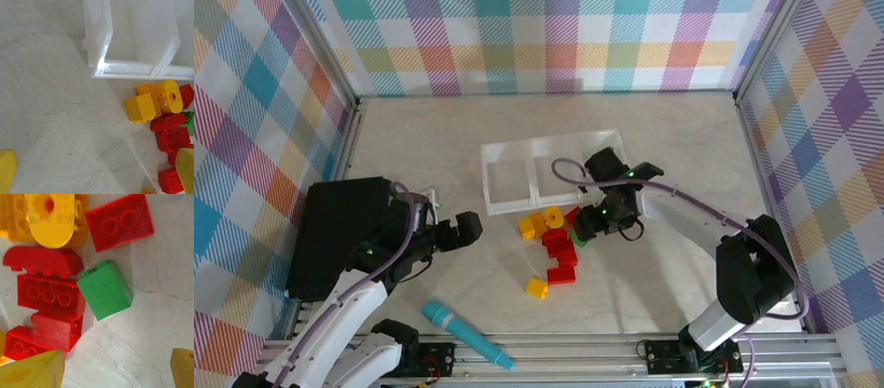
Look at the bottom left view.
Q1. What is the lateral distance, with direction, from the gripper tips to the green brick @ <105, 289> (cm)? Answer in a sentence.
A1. To line the gripper up with the green brick @ <105, 289>, it needs to move 0.9cm left.

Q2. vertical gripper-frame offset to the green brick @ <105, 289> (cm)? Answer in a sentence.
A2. Aligning the fingers with the green brick @ <105, 289>, as seen in the wrist camera, takes a vertical move of 1.8cm up.

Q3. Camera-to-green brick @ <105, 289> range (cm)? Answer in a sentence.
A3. In this image, the depth of the green brick @ <105, 289> is roughly 13.2cm.

